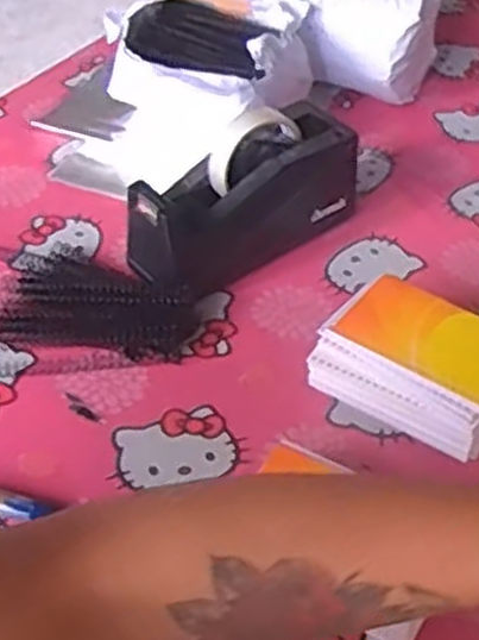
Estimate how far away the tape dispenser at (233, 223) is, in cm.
74.5
